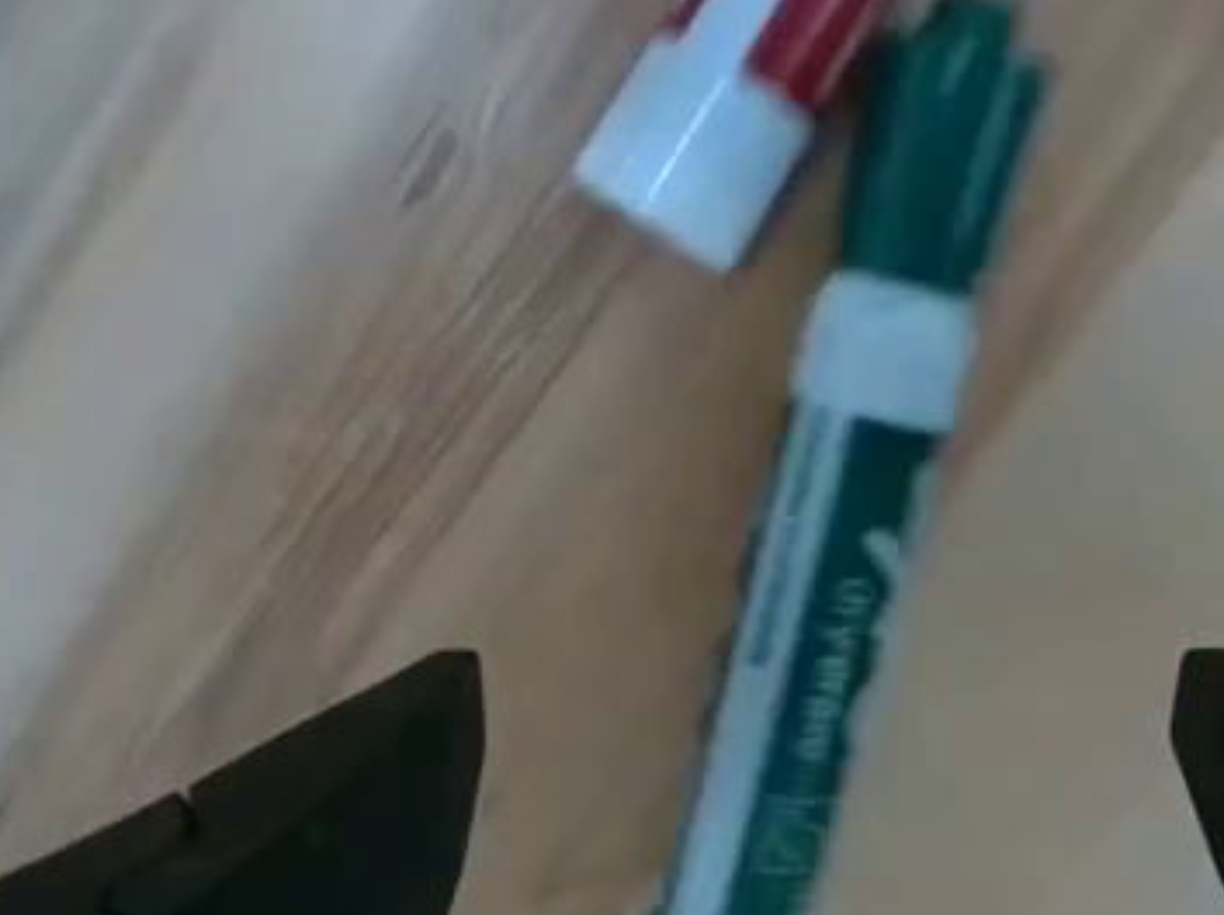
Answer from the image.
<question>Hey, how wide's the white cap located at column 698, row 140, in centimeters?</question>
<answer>Roughly 1.7 cm.</answer>
